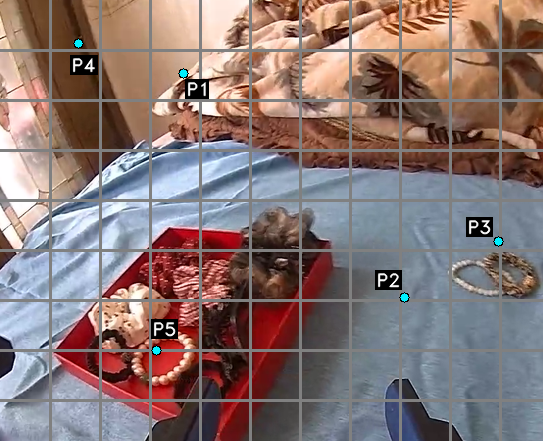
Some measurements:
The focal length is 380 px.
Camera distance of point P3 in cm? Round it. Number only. 38
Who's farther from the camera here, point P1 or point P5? point P1
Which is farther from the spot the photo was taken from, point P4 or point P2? point P4
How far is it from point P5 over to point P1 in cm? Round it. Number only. 104
